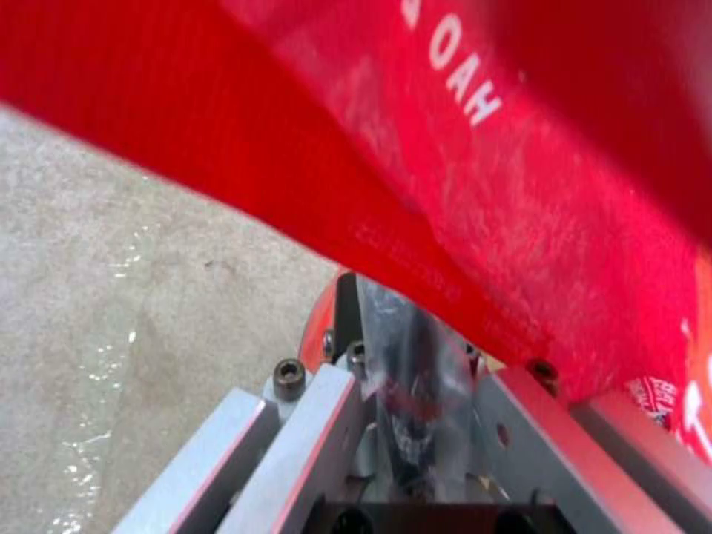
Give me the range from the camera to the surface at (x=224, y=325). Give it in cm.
43.9

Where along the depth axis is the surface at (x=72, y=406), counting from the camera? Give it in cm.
35.8

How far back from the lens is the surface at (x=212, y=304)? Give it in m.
0.448

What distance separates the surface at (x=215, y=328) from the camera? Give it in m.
0.435

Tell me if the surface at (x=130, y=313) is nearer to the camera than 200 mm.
no

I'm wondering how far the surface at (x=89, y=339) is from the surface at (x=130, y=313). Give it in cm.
4.3

